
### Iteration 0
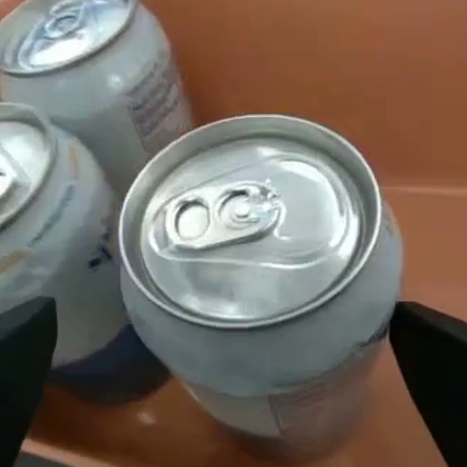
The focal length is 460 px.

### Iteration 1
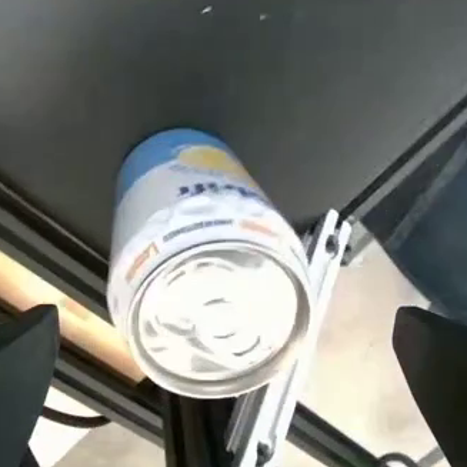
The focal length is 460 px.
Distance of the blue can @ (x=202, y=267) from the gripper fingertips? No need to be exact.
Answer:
2 cm.

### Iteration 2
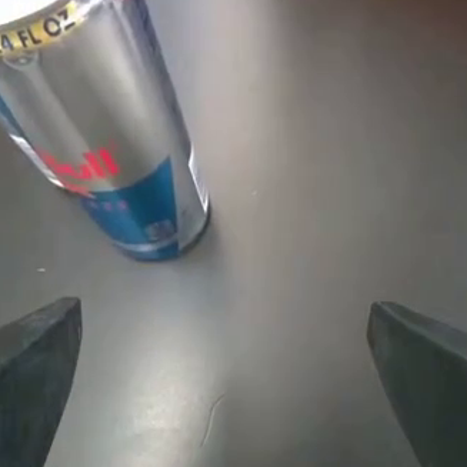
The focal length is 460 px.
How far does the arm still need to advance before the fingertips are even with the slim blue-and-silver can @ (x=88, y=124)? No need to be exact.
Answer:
4 cm.
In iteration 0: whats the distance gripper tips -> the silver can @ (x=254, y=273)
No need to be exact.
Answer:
2 cm.

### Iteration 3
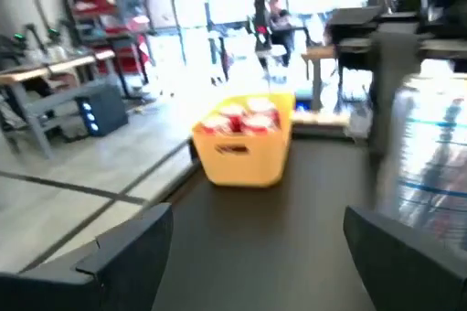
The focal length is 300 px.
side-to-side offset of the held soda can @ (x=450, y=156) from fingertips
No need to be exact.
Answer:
Right: 11 cm.

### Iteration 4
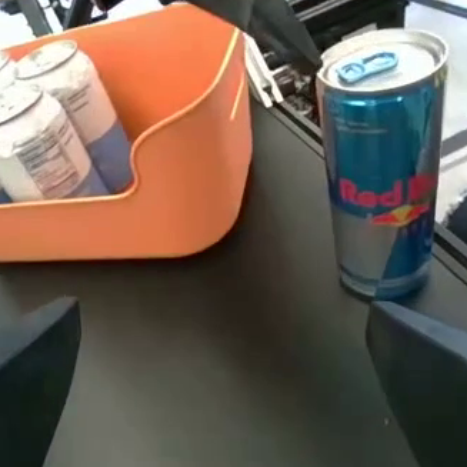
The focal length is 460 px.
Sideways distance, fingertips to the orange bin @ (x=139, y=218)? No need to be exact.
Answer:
Left: 4 cm.
